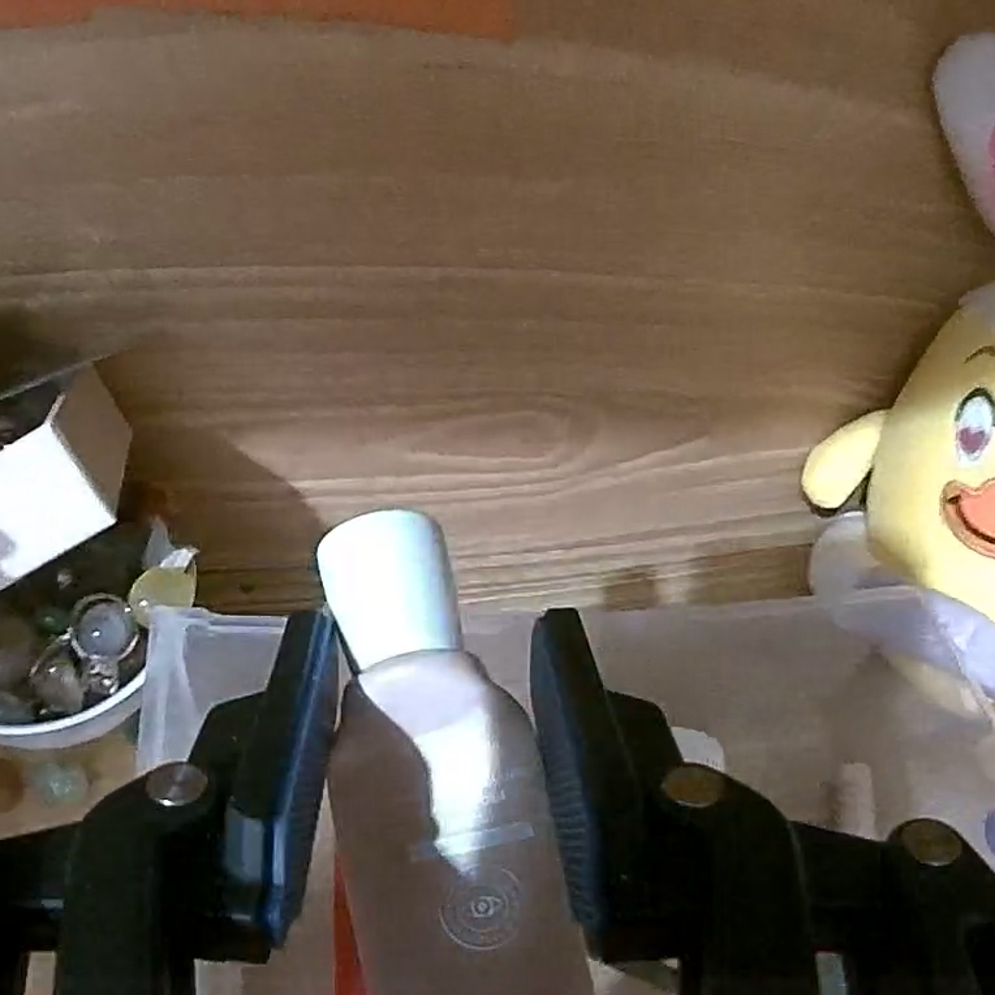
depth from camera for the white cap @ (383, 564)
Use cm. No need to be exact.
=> 12 cm
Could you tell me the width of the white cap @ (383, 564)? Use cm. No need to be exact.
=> 2 cm
